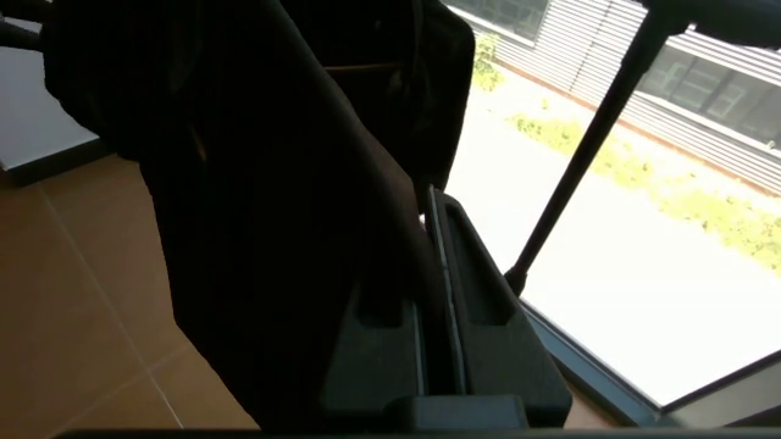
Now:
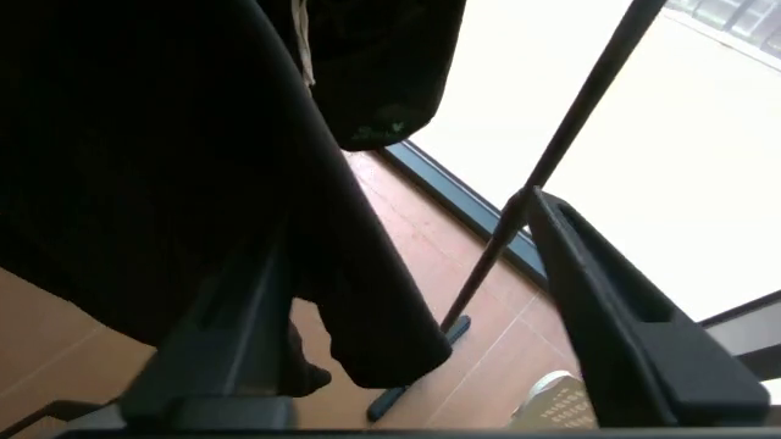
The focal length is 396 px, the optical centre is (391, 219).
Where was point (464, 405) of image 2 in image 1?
out of view
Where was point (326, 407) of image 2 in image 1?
out of view
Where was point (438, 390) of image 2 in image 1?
out of view
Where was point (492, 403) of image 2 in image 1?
out of view
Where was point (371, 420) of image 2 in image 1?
out of view
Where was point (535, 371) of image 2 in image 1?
out of view
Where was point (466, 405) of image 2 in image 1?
out of view
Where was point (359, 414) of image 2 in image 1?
out of view
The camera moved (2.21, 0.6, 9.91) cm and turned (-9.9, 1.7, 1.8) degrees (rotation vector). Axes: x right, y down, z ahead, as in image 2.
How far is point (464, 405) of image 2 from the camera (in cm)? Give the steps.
Same point in image 1: out of view, so can't triangulate
Depth by eye ≈ 111.2 cm
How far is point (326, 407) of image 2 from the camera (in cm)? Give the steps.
Same point in image 1: out of view, so can't triangulate
Depth by eye ≈ 106.9 cm
